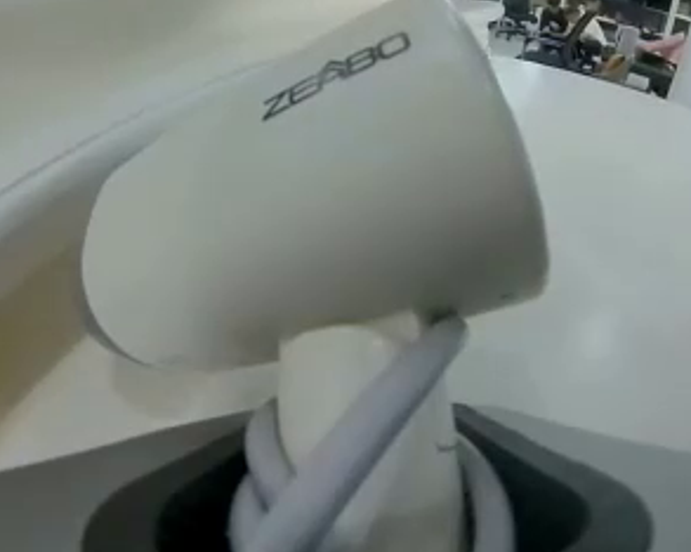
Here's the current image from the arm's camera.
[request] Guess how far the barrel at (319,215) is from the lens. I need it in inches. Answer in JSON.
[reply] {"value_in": 3}
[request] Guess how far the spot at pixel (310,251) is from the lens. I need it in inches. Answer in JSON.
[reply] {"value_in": 3}
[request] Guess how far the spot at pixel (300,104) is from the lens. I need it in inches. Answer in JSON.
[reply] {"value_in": 3}
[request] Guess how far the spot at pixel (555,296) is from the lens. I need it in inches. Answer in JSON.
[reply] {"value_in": 6}
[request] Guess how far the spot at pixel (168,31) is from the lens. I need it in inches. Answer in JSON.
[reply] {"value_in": 8}
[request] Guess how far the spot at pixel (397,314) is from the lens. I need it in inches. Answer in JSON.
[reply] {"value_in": 3}
